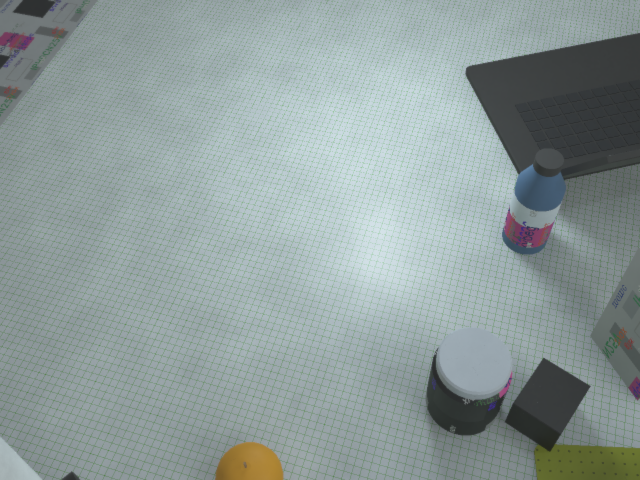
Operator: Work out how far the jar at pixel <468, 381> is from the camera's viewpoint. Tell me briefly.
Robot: Somewhere near 687 millimeters.
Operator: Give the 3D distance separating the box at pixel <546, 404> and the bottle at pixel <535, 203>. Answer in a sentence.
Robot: I'd say 221 millimeters.
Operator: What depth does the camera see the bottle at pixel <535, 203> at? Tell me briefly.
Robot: Approximately 814 millimeters.
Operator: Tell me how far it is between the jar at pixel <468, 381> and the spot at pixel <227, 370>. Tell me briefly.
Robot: About 273 millimeters apart.
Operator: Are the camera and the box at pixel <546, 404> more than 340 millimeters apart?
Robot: Yes
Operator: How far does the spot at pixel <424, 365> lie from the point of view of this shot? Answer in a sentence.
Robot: The depth is 810 millimeters.
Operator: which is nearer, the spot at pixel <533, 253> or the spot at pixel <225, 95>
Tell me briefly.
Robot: Looks like the spot at pixel <533, 253>.
